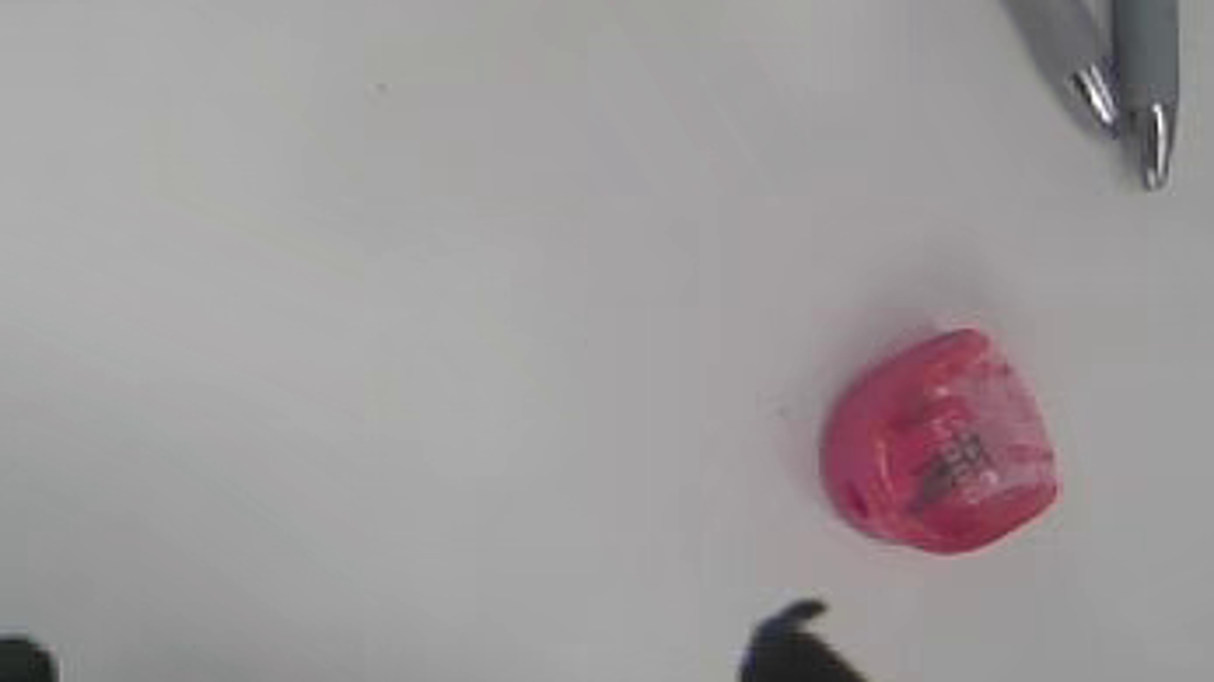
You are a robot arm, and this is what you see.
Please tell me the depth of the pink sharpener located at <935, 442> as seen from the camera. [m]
0.324 m
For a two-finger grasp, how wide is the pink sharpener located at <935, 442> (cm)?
4.2 cm
